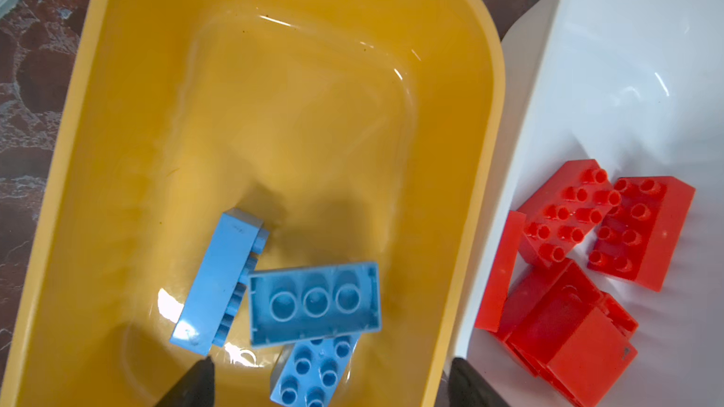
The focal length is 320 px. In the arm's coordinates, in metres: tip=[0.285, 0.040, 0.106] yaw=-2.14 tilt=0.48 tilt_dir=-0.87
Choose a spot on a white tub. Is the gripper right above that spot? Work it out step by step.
White tub: at (643, 56)
Where the gripper would land: (310, 317)
Offset right in the image: about 0.222 m
Offset up in the image: about 0.137 m
Image right, in the arm's axes = (cos(yaw), sin(yaw)) = (cos(-2.14), sin(-2.14)) = (-0.539, -0.842)
Image up, in the arm's axes = (-sin(yaw), cos(yaw)) = (0.842, -0.539)
Move = offset right * image right + offset up * image up = 0.222 * (-0.539, -0.842) + 0.137 * (0.842, -0.539) = (-0.004, -0.261) m
Goal = tip + move = (0.285, 0.040) + (-0.004, -0.261) = (0.281, -0.221) m
Distance to move = sqrt((-0.004)^2 + (-0.261)^2) = 0.261 m
Lined up (within 0.02 m)? 0.261 >= 0.02, so no
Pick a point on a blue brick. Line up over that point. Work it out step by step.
Blue brick: at (318, 302)
Where the gripper would land: (310, 317)
Offset right in the image: about 0.003 m
Offset up in the image: about 0.006 m
Image right, in the arm's axes = (cos(yaw), sin(yaw)) = (cos(-2.14), sin(-2.14)) = (-0.539, -0.842)
Image up, in the arm's axes = (-sin(yaw), cos(yaw)) = (0.842, -0.539)
Move = offset right * image right + offset up * image up = 0.003 * (-0.539, -0.842) + 0.006 * (0.842, -0.539) = (0.003, -0.006) m
Goal = tip + move = (0.285, 0.040) + (0.003, -0.006) = (0.288, 0.034) m
Distance to move = sqrt(0.003^2 + (-0.006)^2) = 0.007 m
Lined up before the move (within 0.02 m)? 0.007 < 0.02, so yes
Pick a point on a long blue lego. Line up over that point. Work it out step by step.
Long blue lego: at (214, 298)
Where the gripper would land: (310, 317)
Offset right in the image: about -0.045 m
Offset up in the image: about 0.006 m
Image right, in the arm's axes = (cos(yaw), sin(yaw)) = (cos(-2.14), sin(-2.14)) = (-0.539, -0.842)
Image up, in the arm's axes = (-sin(yaw), cos(yaw)) = (0.842, -0.539)
Move = offset right * image right + offset up * image up = -0.045 * (-0.539, -0.842) + 0.006 * (0.842, -0.539) = (0.029, 0.035) m
Goal = tip + move = (0.285, 0.040) + (0.029, 0.035) = (0.314, 0.075) m
Distance to move = sqrt(0.029^2 + 0.035^2) = 0.045 m
Lined up before the move (within 0.02 m)? 0.045 >= 0.02, so no
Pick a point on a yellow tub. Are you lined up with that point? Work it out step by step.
Yellow tub: at (290, 69)
Where the gripper would land: (310, 317)
Offset right in the image: about -0.008 m
Offset up in the image: about 0.120 m
Image right, in the arm's axes = (cos(yaw), sin(yaw)) = (cos(-2.14), sin(-2.14)) = (-0.539, -0.842)
Image up, in the arm's axes = (-sin(yaw), cos(yaw)) = (0.842, -0.539)
Move = offset right * image right + offset up * image up = -0.008 * (-0.539, -0.842) + 0.120 * (0.842, -0.539) = (0.105, -0.058) m
Goal = tip + move = (0.285, 0.040) + (0.105, -0.058) = (0.390, -0.018) m
Distance to move = sqrt(0.105^2 + (-0.058)^2) = 0.120 m
Lined up (within 0.02 m)? 0.120 >= 0.02, so no
